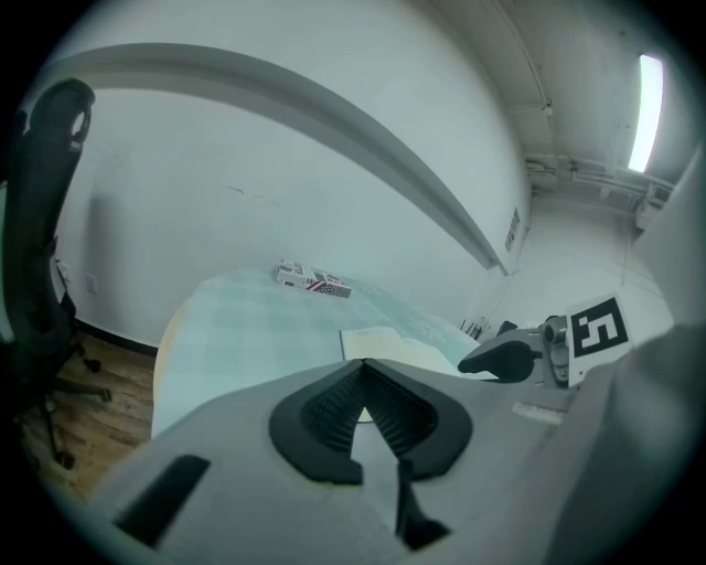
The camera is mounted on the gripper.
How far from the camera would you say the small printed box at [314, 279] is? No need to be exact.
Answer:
0.54 meters
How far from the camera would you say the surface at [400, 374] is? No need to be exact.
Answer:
0.08 meters
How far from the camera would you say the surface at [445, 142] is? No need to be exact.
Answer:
0.76 meters
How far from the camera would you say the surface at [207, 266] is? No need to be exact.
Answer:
0.61 meters
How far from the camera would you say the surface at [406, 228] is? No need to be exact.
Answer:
1.05 meters
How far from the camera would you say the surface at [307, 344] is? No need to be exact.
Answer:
0.28 meters
